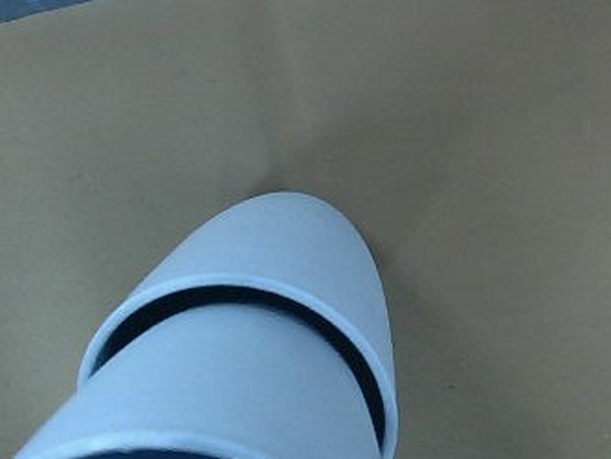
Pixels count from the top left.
Query: how far away is the surface at (430, 373) from the camera in this shot
Result: 307 millimeters, roughly.
Query: Report the point-to-point distance between the surface at (397, 57) and the surface at (421, 331).
Result: That's roughly 96 millimeters.
Query: Determine whether the surface at (175, 423) is positioned at a distance of less than 70 millimeters from the camera.
Result: no
Query: If I'm looking through this camera, how far away is the surface at (397, 57)?
Result: Roughly 288 millimeters.
Query: Measure the surface at (175, 423) to the surface at (430, 373), straight line.
Result: Close to 186 millimeters.
Query: Let me know the depth of the surface at (46, 276).
Result: Approximately 313 millimeters.
